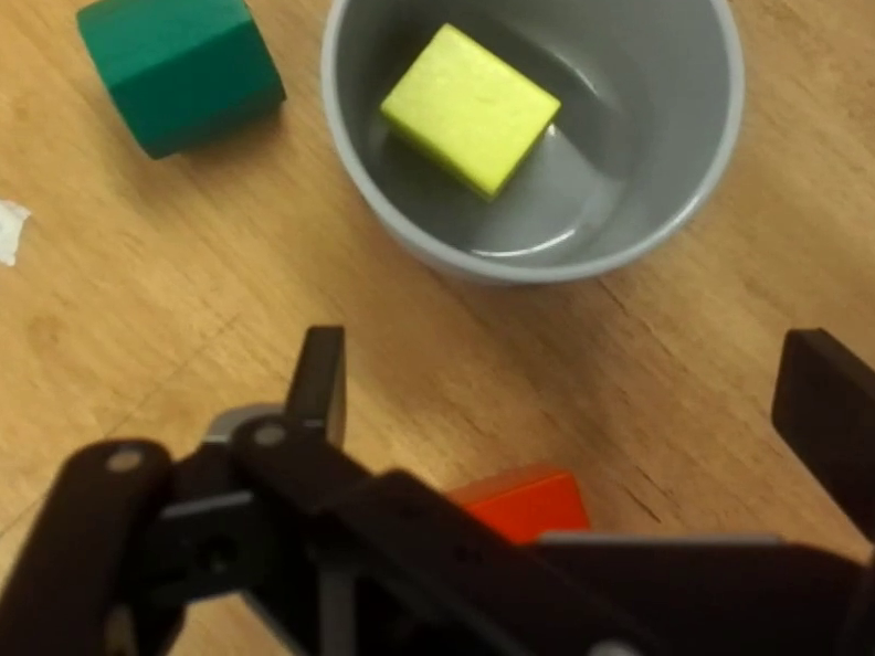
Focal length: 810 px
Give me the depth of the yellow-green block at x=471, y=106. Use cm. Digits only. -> 18.8
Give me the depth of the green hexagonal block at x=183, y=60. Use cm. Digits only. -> 18.3
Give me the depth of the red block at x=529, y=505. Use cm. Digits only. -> 17.7
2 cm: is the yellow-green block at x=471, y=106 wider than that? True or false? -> true
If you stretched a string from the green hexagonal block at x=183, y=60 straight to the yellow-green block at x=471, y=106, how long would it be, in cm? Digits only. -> 6.6
